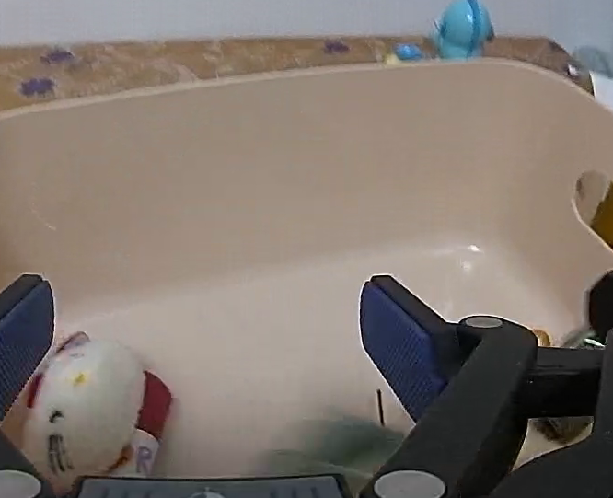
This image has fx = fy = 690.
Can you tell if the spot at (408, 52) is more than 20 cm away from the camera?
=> yes
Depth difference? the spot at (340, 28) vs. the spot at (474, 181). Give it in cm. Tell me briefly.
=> Estimated 25.4 cm.
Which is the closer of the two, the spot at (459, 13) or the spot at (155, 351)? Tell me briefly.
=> The spot at (155, 351) is nearer.
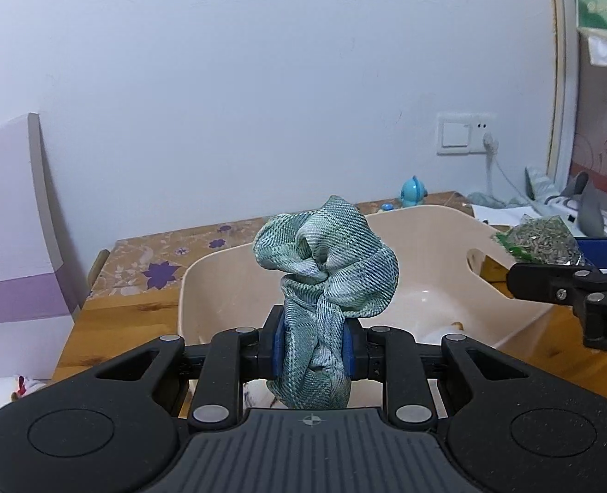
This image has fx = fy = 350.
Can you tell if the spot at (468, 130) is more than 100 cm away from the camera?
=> no
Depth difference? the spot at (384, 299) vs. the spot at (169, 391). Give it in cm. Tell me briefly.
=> Estimated 4.7 cm.
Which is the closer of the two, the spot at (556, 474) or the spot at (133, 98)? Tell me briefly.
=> The spot at (556, 474) is nearer.
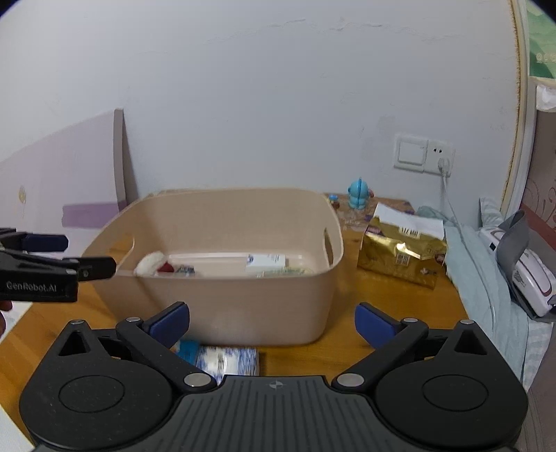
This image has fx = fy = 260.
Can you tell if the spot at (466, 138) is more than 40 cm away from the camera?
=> yes
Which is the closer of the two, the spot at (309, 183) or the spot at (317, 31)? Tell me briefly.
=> The spot at (317, 31) is nearer.
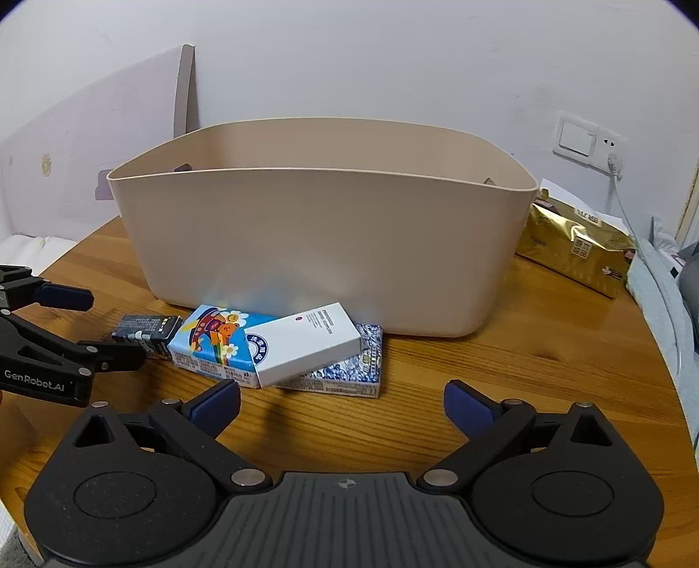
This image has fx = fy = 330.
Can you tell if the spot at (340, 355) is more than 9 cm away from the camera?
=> yes
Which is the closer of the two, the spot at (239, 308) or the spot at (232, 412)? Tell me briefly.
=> The spot at (232, 412) is nearer.
